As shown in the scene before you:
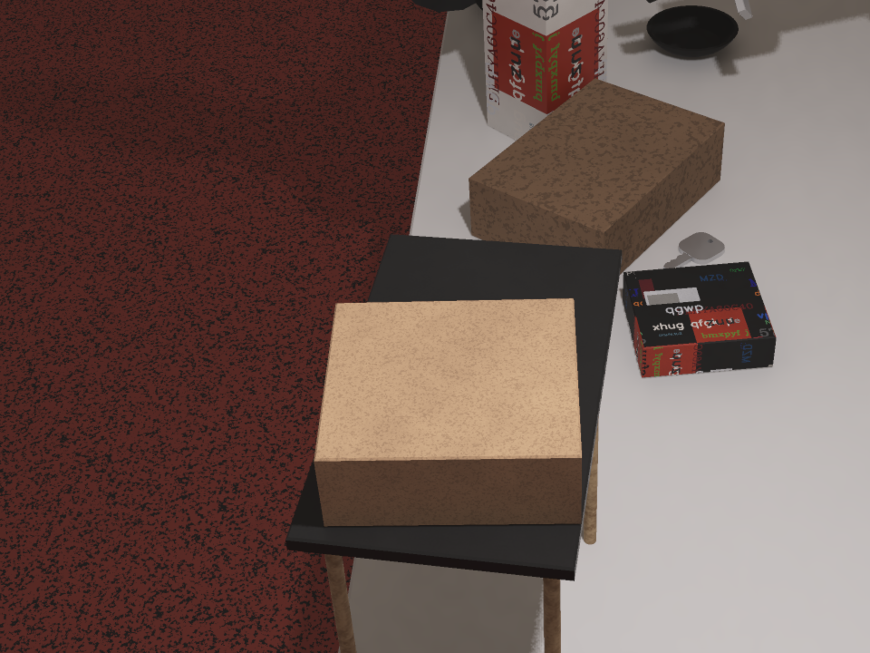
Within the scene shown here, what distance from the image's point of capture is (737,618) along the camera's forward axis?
0.786 m

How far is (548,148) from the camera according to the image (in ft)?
3.415

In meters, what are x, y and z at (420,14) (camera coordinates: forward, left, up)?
(2.544, 0.024, 0.539)

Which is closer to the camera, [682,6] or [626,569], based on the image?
[626,569]

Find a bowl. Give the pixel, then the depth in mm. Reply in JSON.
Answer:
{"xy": [692, 30], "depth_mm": 1245}

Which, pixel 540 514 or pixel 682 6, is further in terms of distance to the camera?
pixel 682 6

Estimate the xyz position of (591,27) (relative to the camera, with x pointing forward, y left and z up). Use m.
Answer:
(1.085, -0.115, 0.220)

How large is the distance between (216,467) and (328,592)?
0.242m

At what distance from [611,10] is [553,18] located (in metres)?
0.253

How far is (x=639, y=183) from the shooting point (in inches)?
39.47

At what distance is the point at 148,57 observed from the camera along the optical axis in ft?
8.155

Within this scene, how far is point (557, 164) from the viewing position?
1.025 metres

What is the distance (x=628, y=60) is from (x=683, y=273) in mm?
316

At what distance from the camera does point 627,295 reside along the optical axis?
96.2 centimetres

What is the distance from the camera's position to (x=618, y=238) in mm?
986

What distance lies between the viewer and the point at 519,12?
1.063 meters

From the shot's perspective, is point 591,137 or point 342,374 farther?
point 591,137

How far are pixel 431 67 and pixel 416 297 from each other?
5.759 ft
